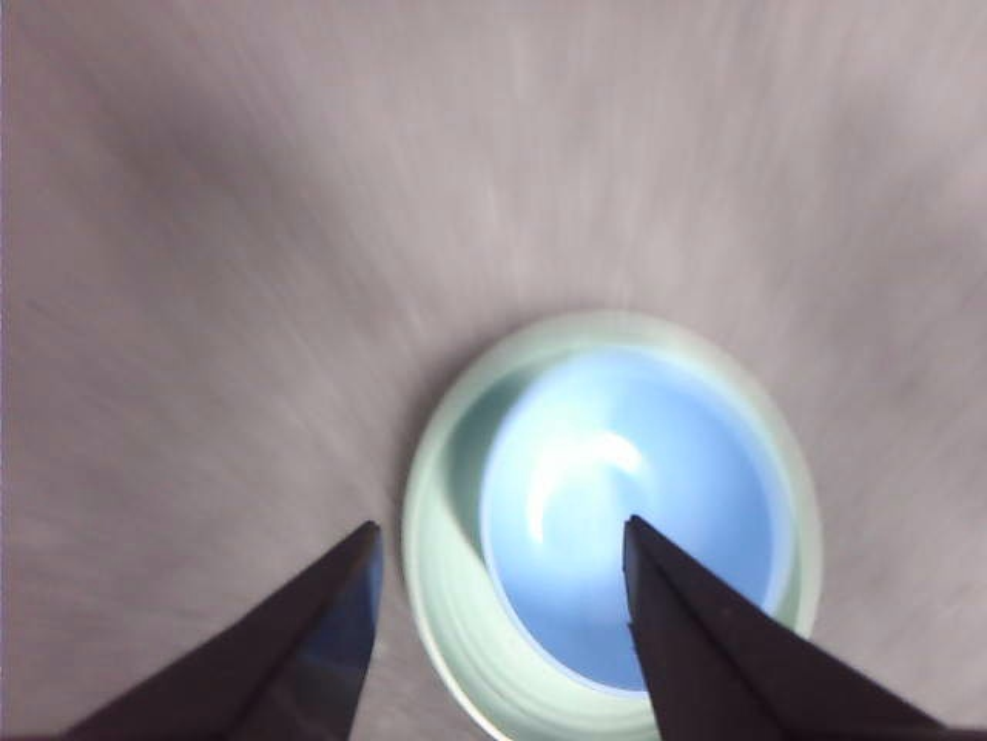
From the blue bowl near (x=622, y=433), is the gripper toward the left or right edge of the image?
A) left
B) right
A
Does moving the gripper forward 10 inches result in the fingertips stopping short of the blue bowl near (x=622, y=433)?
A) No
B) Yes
A
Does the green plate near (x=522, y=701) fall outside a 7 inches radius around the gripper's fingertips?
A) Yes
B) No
A
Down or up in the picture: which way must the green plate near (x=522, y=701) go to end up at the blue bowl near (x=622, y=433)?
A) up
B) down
A
